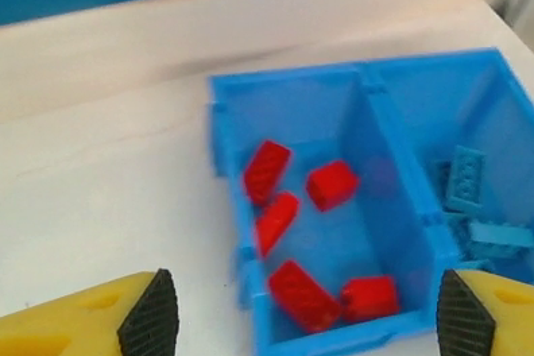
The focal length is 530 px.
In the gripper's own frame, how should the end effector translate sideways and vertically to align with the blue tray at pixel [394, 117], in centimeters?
Right 8.4 centimeters; down 15.2 centimeters.
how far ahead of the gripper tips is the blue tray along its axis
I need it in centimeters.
Roughly 36.0 centimeters.
